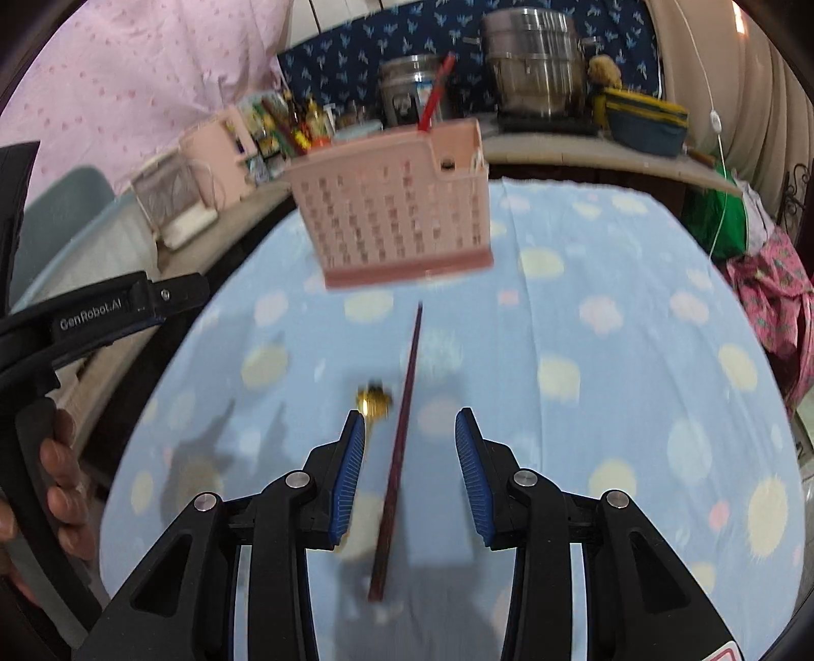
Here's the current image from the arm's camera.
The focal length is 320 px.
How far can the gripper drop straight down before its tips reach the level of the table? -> The tips are 2.8 inches up.
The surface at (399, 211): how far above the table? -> It's 2.9 inches up.
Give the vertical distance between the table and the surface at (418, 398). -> Its height is 0.0 inches.
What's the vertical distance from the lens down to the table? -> It's 7.5 inches up.
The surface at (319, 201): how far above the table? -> Its height is 3.9 inches.
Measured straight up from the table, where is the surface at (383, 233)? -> Its height is 2.2 inches.
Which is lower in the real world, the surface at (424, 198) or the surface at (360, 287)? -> The surface at (360, 287) is lower.
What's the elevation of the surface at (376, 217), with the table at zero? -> Its height is 2.8 inches.
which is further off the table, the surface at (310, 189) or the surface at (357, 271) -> It's the surface at (310, 189).
